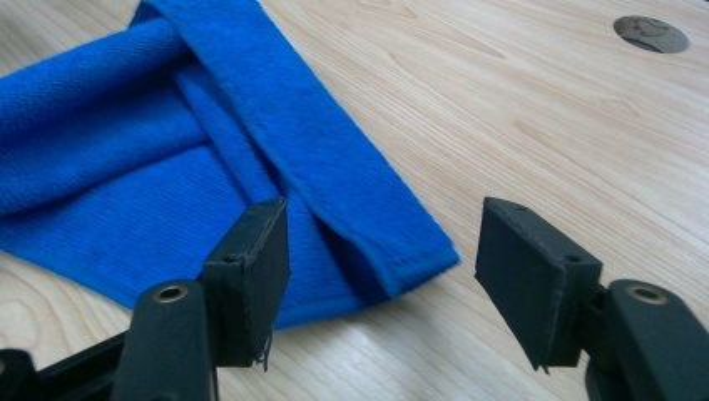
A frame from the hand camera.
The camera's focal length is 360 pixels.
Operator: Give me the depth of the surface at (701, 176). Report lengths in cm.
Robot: 18.3 centimetres
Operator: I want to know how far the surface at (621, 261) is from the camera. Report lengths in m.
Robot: 0.154 metres
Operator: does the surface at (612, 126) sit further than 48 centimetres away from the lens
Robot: no
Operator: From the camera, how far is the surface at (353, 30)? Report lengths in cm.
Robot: 25.1 centimetres
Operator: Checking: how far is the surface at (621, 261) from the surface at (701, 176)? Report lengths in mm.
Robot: 78 millimetres
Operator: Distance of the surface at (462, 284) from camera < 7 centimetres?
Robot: no
